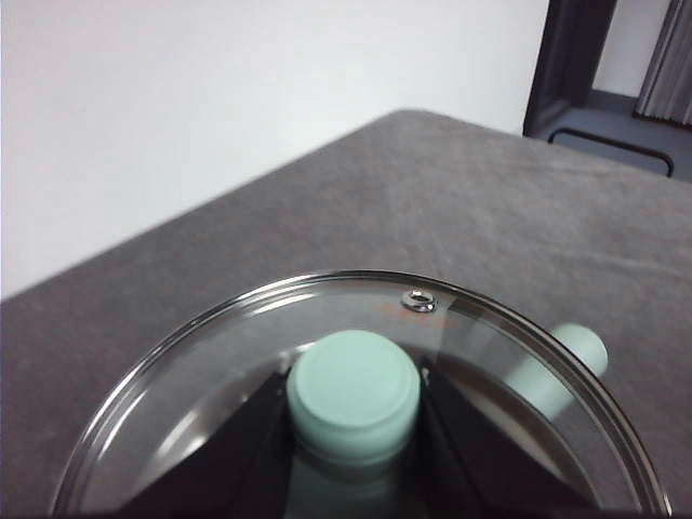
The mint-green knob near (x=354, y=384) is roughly 1 inch across.
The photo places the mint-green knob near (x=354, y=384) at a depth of 4 inches.
